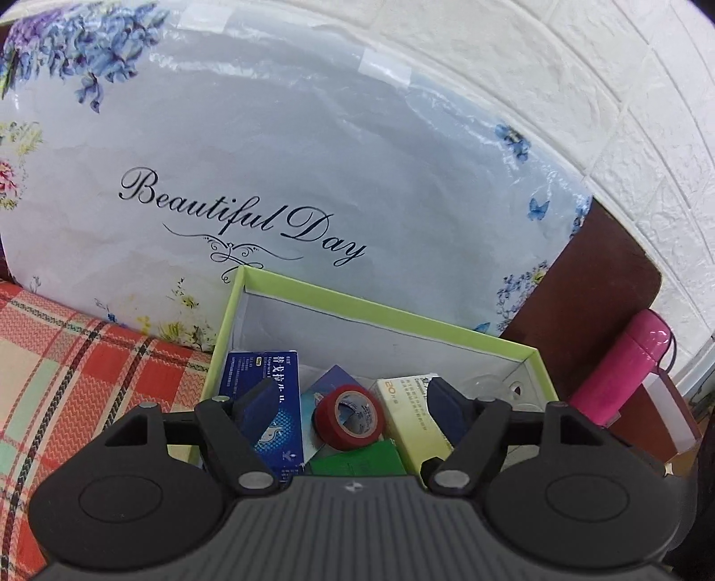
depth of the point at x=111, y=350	8.6 inches
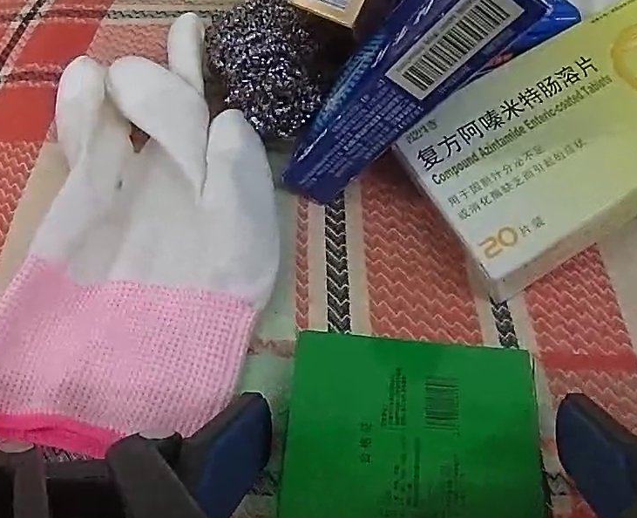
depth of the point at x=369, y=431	5.5 inches
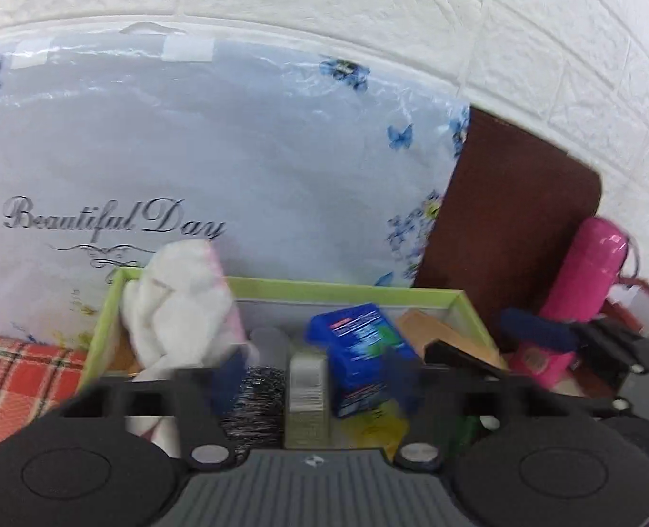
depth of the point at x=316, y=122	7.9 inches
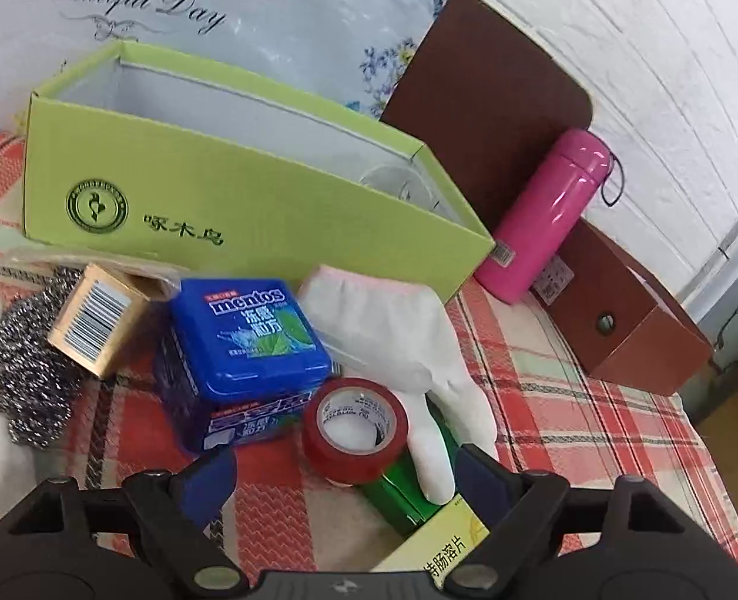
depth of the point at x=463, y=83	14.1 inches
